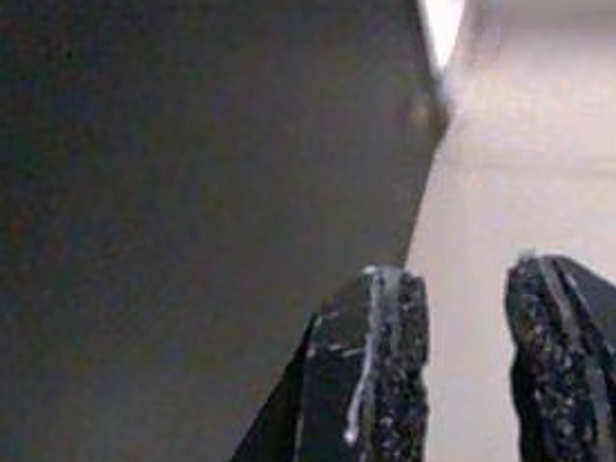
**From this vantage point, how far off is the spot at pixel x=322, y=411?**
8.0 cm

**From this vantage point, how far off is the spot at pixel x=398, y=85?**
95.2 cm

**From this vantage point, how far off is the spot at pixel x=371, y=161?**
91.0 cm

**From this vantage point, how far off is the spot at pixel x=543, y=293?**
9.2 cm

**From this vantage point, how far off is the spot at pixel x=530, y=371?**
8.7 cm

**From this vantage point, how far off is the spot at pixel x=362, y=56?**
87.4 cm

